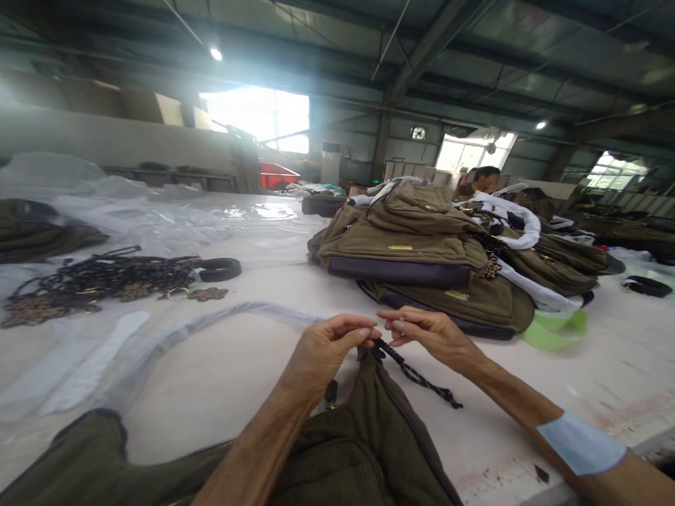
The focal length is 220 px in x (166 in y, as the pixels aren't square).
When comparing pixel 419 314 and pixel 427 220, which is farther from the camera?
pixel 427 220

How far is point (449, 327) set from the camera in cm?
24.5

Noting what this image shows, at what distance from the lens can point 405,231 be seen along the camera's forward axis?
1.403 feet

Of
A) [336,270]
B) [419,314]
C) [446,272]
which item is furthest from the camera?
[336,270]

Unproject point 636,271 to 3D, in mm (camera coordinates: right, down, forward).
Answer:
(1052, 89, 608)

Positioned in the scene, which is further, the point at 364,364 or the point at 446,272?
the point at 446,272

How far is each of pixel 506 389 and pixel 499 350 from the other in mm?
158

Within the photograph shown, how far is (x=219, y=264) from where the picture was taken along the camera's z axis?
1.902 ft

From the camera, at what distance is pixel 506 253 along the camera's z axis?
432mm

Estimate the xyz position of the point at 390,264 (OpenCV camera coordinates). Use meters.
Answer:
(0.097, 0.027, 0.388)

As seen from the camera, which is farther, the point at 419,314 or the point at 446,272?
the point at 446,272

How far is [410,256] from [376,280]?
0.085 meters

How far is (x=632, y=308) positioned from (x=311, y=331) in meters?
0.826

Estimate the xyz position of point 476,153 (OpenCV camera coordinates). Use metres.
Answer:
(4.920, -4.730, 7.035)

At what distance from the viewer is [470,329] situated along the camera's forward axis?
1.171ft

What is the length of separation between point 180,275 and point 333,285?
31.5cm

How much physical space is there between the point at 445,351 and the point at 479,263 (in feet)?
0.727

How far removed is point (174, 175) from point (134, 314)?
7.674 ft

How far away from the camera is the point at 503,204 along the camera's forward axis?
52.5 cm

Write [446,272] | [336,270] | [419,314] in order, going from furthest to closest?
1. [336,270]
2. [446,272]
3. [419,314]

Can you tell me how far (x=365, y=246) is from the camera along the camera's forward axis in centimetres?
42.3

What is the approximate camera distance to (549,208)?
991 mm

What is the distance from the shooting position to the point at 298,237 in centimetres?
83.9
